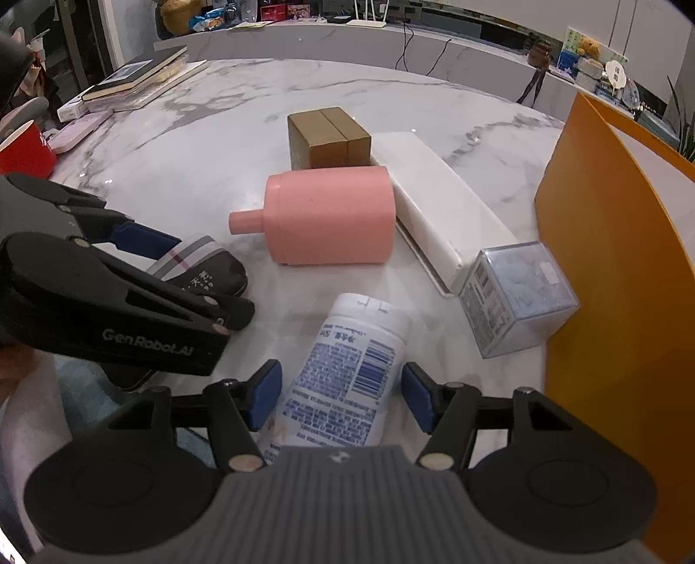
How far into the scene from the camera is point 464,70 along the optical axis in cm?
123.9

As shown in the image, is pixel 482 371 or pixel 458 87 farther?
pixel 458 87

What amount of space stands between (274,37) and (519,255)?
1954mm

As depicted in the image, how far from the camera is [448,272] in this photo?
0.590 feet

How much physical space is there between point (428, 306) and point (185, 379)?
0.479 ft

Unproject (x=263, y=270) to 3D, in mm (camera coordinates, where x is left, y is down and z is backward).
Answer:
(51, -13, -204)

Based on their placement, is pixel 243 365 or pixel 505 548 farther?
pixel 243 365

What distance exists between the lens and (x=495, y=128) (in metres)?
0.343

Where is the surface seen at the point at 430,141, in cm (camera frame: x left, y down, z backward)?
(-9.1, -15.7, -30.7)

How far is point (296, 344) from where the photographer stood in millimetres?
175

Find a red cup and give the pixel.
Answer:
(22,148)

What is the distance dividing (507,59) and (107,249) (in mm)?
1682

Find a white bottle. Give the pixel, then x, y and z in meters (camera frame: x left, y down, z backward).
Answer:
[348,378], at (-0.002, 0.036, -0.135)

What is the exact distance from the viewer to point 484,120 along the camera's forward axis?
35.5cm

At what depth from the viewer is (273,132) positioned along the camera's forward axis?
31.3 cm

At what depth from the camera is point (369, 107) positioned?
35.4 centimetres

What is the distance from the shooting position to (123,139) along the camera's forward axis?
1.098 feet

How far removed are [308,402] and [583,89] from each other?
1.807 meters

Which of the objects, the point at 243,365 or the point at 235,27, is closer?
the point at 243,365
